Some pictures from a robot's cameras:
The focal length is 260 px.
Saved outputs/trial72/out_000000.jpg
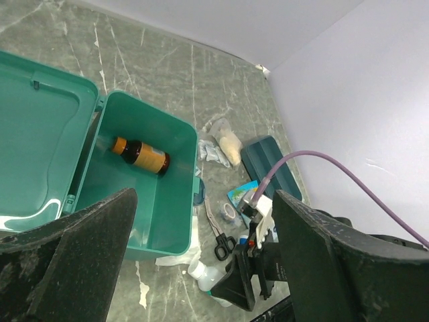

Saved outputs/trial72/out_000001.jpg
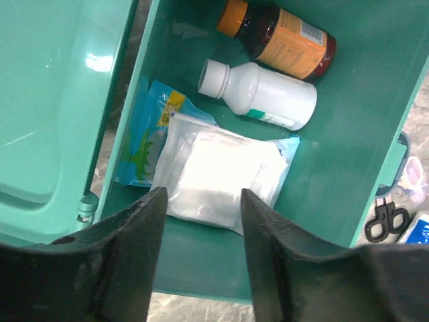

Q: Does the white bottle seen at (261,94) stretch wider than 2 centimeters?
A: Yes
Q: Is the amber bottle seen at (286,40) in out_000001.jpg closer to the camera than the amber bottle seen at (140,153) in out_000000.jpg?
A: Yes
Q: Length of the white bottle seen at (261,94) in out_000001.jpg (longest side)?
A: 10.1 centimeters
